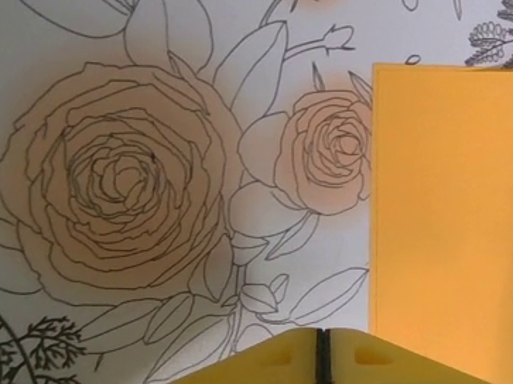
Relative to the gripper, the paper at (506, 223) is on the right.
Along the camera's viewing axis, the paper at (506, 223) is 0.140 metres out.
